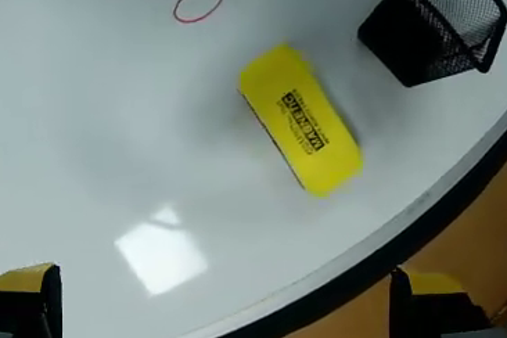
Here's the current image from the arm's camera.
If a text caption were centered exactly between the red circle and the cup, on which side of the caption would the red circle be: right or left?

Left

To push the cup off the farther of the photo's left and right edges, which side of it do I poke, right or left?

Right

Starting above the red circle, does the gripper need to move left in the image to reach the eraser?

No

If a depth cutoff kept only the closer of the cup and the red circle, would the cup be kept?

Yes

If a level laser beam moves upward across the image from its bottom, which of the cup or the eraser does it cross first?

The eraser

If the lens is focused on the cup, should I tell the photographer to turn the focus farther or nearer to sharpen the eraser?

Farther

